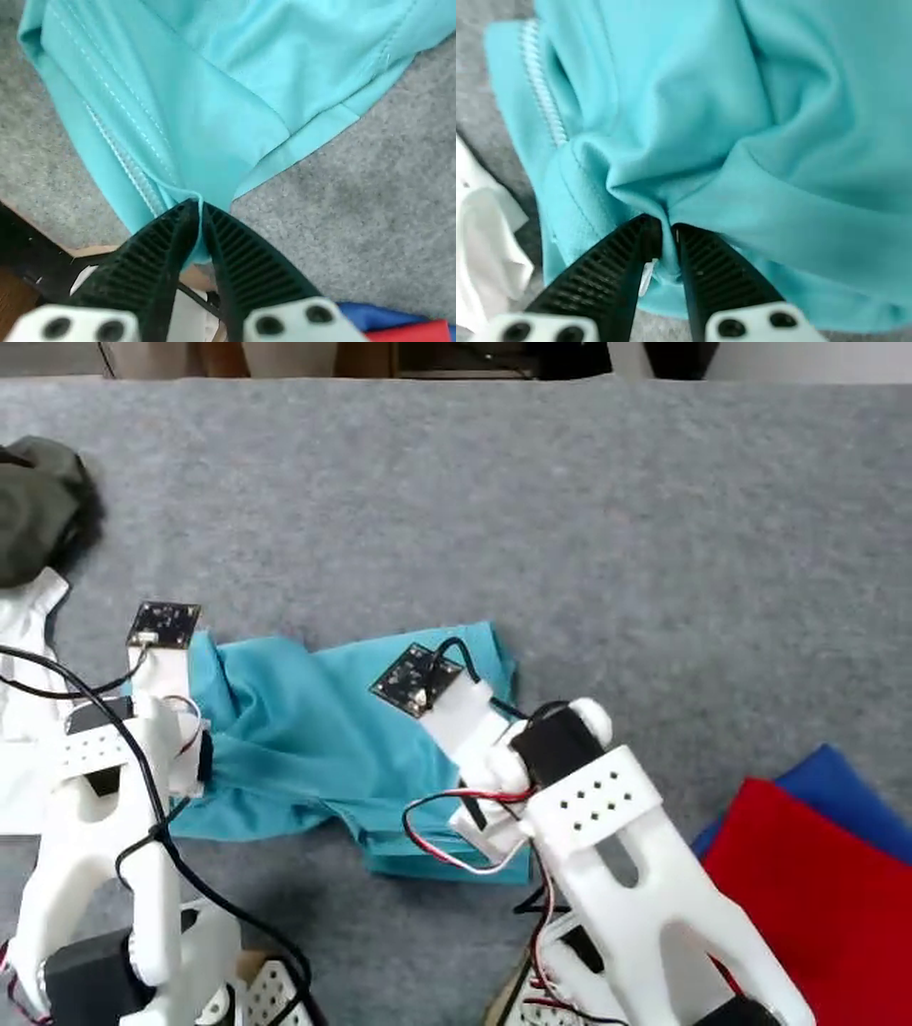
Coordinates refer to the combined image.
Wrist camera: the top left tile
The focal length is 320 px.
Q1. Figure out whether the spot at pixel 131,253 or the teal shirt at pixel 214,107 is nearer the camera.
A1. the spot at pixel 131,253

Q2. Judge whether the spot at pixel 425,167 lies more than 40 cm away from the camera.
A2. no

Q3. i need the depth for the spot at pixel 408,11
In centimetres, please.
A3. 14.5 cm

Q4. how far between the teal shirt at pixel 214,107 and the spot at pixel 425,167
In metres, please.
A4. 0.124 m

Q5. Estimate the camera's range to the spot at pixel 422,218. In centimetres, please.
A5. 19.8 cm

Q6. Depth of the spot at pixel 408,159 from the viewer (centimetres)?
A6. 18.2 cm

